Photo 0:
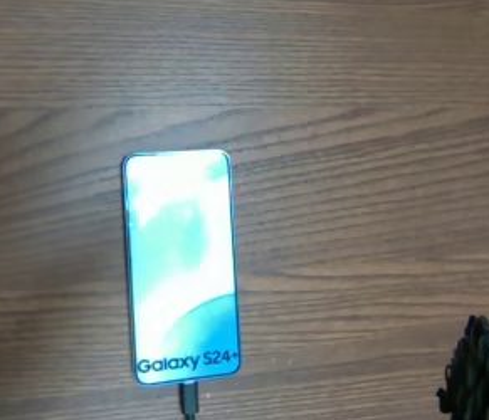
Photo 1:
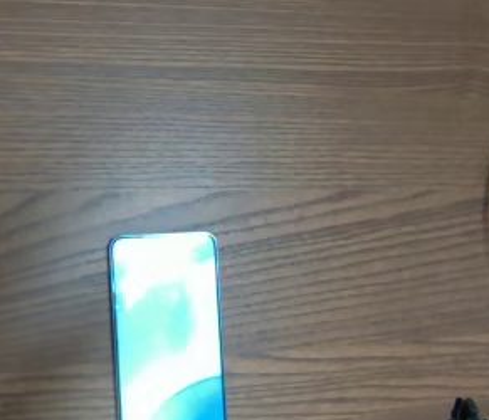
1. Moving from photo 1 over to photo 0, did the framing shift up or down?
down
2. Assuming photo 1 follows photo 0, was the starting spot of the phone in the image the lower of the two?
no
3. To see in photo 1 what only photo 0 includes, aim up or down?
down
